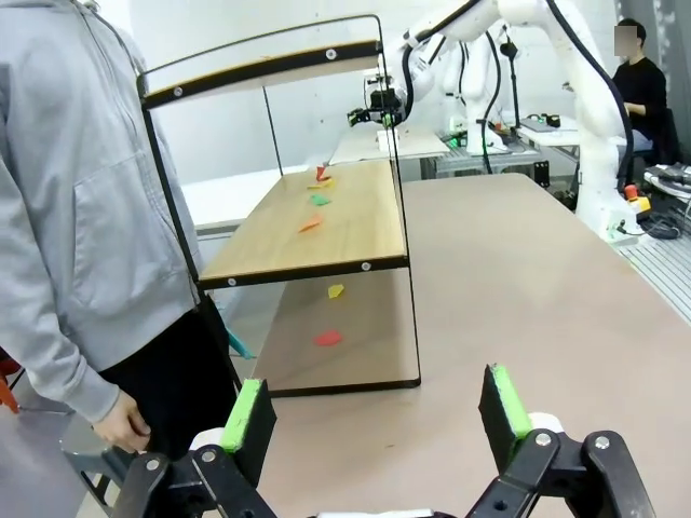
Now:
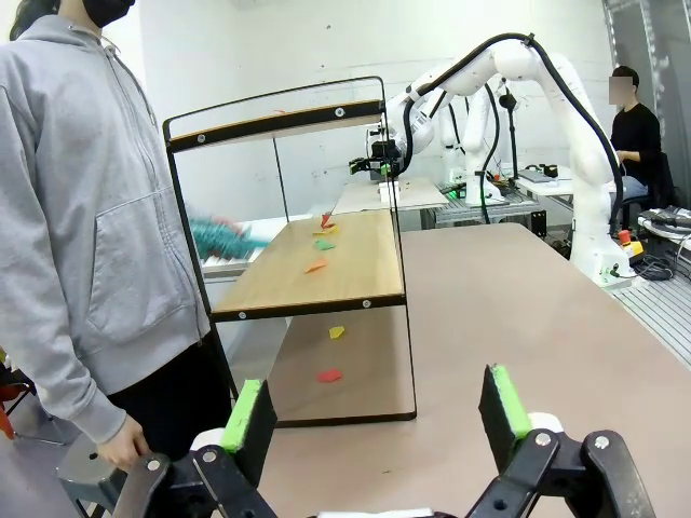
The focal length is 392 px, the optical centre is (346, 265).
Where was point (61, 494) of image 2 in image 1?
[66, 467]
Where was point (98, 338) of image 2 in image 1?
[85, 314]
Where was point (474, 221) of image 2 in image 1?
[475, 171]
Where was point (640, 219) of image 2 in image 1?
[647, 175]
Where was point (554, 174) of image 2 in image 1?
[557, 124]
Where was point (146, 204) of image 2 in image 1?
[128, 167]
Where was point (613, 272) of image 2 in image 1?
[620, 228]
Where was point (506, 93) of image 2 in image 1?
[507, 41]
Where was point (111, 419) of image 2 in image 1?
[104, 397]
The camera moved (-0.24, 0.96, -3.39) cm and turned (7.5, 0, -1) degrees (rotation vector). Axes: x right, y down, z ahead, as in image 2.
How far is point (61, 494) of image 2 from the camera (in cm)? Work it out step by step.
Same point in image 1: (66, 467)
Lens distortion: too large to triangulate
Depth ≈ 114.7 cm
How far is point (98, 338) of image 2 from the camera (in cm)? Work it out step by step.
Same point in image 1: (85, 314)
Lens distortion: too large to triangulate
Depth ≈ 44.7 cm
